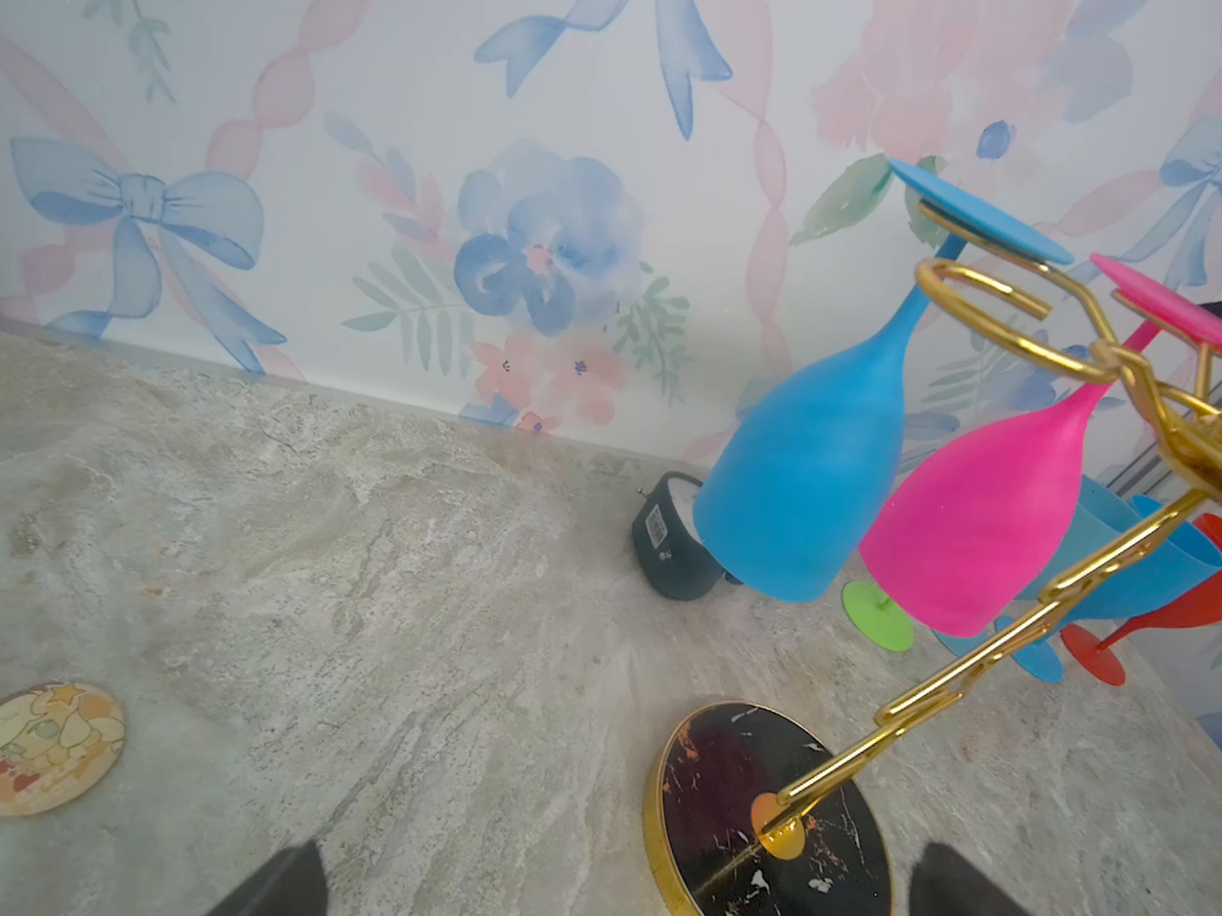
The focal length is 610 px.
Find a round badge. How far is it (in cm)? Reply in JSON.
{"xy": [38, 749], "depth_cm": 26.8}
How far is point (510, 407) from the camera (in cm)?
57.5
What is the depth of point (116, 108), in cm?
38.5
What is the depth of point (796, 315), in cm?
57.0
